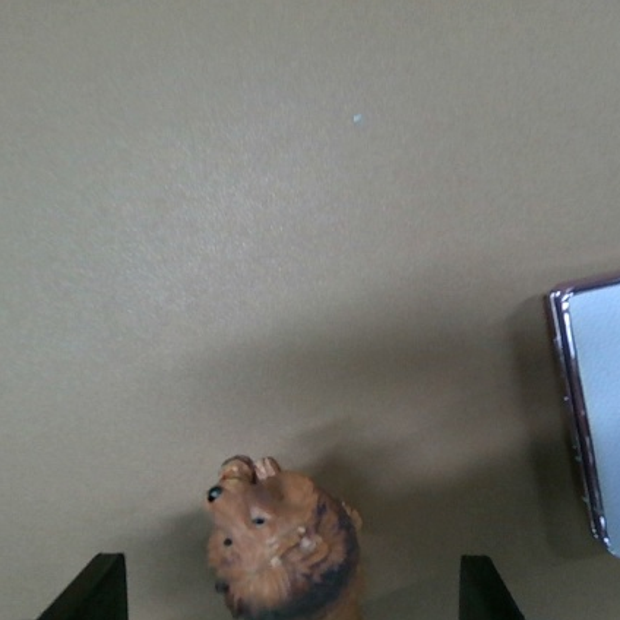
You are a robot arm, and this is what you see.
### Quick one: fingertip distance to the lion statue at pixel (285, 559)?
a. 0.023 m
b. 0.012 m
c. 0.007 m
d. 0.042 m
d. 0.042 m

